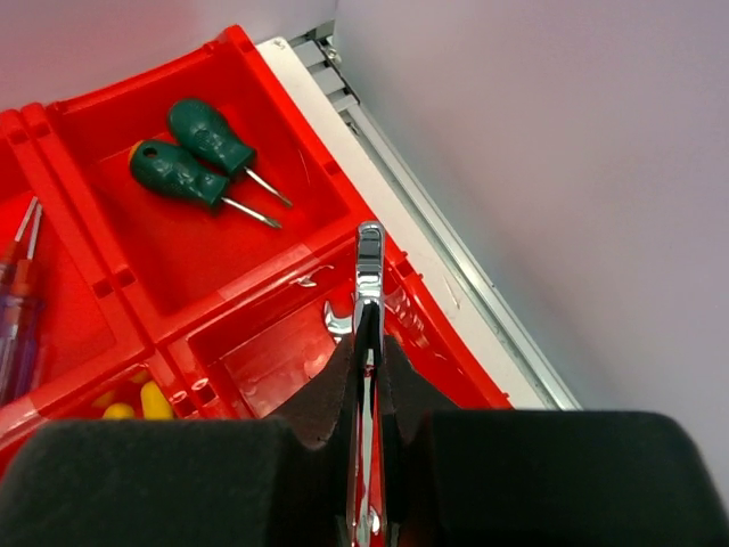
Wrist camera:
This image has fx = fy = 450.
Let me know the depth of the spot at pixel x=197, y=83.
0.29 metres
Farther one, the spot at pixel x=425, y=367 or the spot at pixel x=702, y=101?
the spot at pixel x=425, y=367
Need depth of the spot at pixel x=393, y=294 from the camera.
0.24 metres
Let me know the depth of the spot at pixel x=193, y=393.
0.19 metres
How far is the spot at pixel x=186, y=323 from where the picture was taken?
0.20 metres
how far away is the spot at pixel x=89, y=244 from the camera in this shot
0.20 metres
